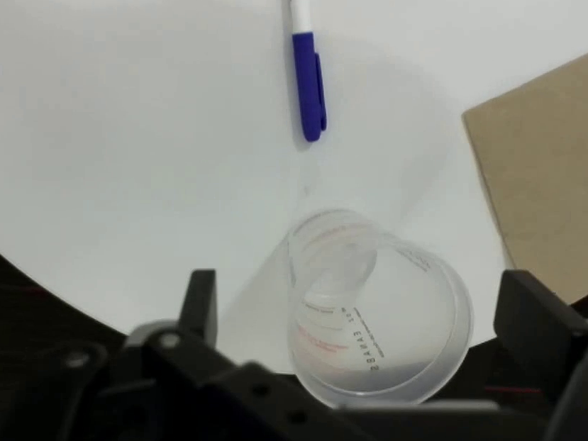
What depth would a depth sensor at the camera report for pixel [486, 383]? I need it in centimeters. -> 135.6 cm
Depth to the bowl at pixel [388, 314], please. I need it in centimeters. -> 38.0 cm
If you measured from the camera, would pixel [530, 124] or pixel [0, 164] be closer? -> pixel [0, 164]
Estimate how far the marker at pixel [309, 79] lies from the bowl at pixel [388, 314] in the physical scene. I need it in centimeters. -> 17.5 cm
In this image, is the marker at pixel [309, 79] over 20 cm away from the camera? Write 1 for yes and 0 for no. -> 1
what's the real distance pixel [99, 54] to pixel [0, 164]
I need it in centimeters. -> 9.1 cm
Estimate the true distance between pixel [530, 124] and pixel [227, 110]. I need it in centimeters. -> 20.0 cm
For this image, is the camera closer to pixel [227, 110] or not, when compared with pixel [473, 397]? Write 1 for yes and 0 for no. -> 1
